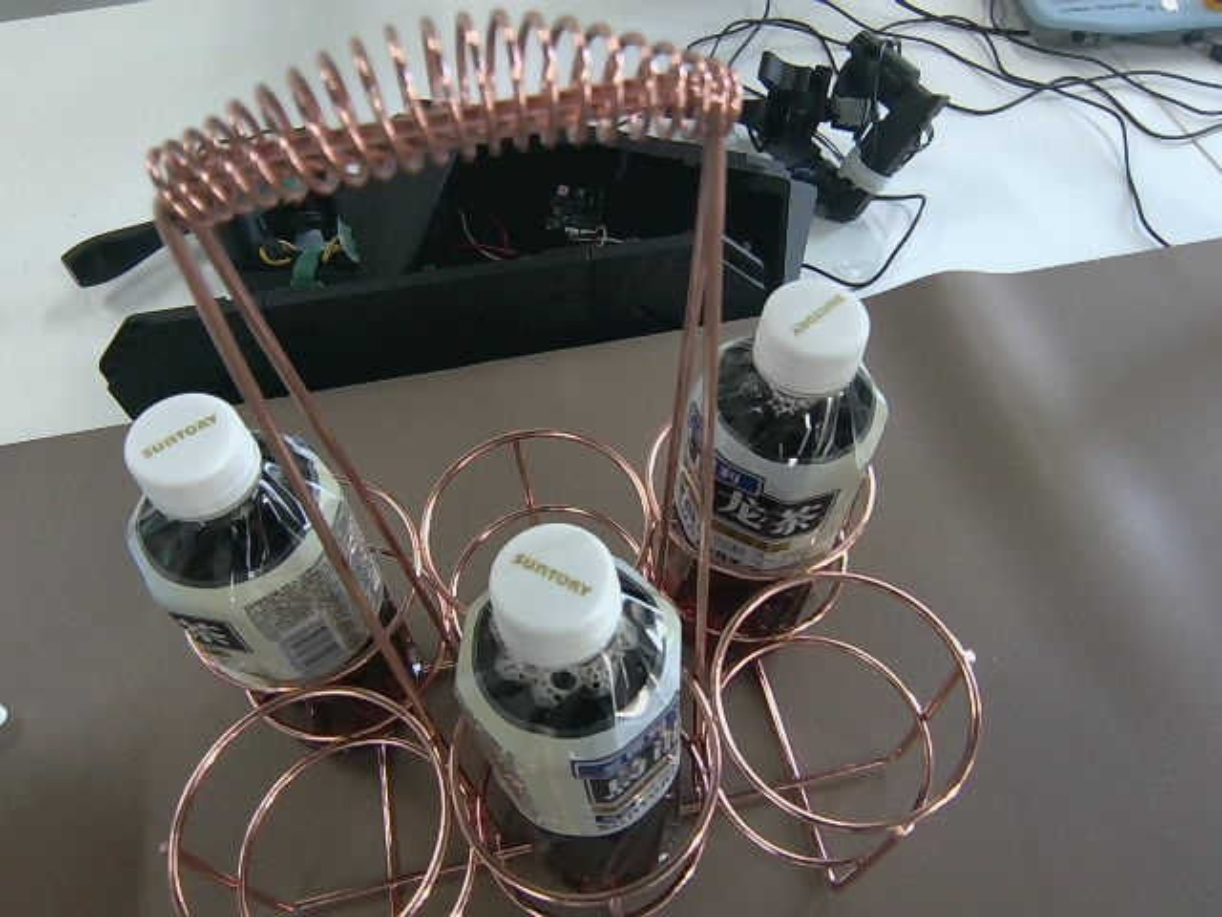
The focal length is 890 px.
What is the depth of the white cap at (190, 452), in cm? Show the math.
True size ≈ 4.0 cm
Edge pixels: (158, 404), (228, 509)
Apparent size = √((228 − 158)² + (509 − 404)²) = 126 px
Distance = focal length × true size / apparent size = 890 × 4.0 / 126 = 28.3 cm
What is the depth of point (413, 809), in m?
0.395
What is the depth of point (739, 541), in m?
0.330
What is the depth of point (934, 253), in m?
0.734
